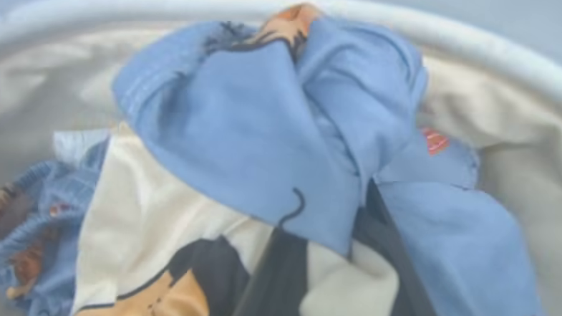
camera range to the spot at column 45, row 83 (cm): 17.8
